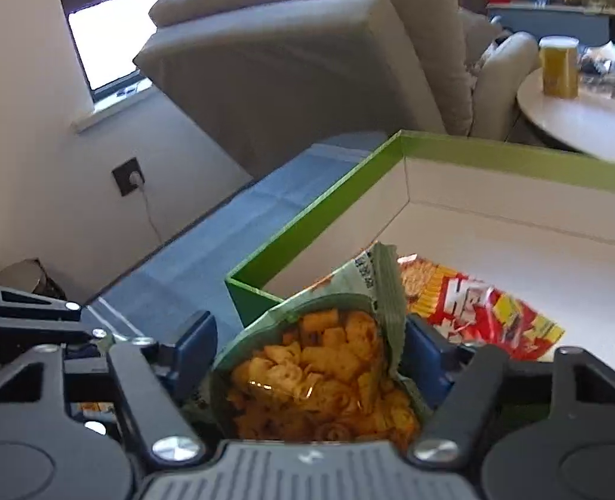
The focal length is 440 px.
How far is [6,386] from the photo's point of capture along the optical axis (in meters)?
0.070

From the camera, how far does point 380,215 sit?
36.1 centimetres

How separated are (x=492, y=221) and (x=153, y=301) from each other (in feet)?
0.954

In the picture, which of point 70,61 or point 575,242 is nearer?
point 575,242

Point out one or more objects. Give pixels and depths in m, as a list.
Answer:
- red-and-orange packet [482, 320]: 0.209 m

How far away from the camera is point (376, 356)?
5.04 inches

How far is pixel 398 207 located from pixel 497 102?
0.540 metres

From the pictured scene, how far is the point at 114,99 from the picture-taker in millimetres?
1067

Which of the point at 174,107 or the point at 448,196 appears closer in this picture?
the point at 448,196

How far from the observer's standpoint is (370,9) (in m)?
0.475

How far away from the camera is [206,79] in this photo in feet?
2.386

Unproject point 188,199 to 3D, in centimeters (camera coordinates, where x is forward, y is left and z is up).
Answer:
(133.2, 36.8, 15.2)

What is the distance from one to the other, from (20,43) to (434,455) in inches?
45.29

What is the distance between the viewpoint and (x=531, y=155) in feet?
0.961

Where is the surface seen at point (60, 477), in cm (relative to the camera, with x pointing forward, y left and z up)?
(4.7, 3.3, -3.1)

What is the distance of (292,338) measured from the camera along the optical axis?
0.443ft

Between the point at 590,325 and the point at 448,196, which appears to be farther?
the point at 448,196

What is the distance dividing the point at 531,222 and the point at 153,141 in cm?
110.3
